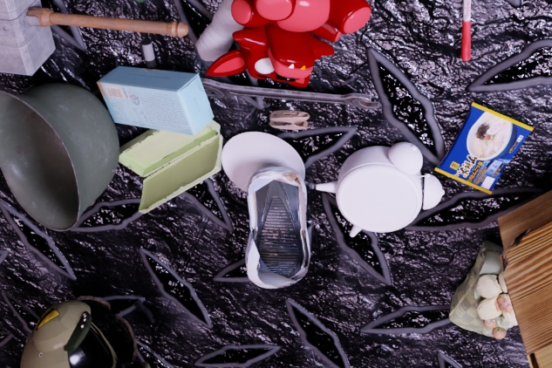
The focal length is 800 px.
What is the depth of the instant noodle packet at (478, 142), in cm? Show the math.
Edge pixels: (501, 113), (461, 183)
Real size parallel to the image plane ~ 11.2 cm
Size in the image = sqrt((501 - 461)**2 + (183 - 113)**2) = 81 px
Distance from the camera = focal length * real size / size in the image = 800 * 11.2 / 81 = 110.6 cm
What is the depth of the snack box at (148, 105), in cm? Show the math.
Edge pixels: (102, 95), (210, 105)
Real size parallel to the image plane ~ 15.8 cm
Size in the image = sqrt((210 - 102)**2 + (105 - 95)**2) = 108 px
Distance from the camera = focal length * real size / size in the image = 800 * 15.8 / 108 = 117.0 cm
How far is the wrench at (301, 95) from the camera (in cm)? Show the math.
Edge pixels: (203, 84), (378, 102)
Real size parallel to the image plane ~ 24.8 cm
Size in the image = sqrt((378 - 203)**2 + (102 - 84)**2) = 176 px
Distance from the camera = focal length * real size / size in the image = 800 * 24.8 / 176 = 112.7 cm
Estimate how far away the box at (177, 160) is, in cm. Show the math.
Edge pixels: (134, 172), (219, 125)
Real size parallel to the image plane ~ 15.1 cm
Size in the image = sqrt((219 - 134)**2 + (172 - 125)**2) = 97 px
Distance from the camera = focal length * real size / size in the image = 800 * 15.1 / 97 = 124.5 cm
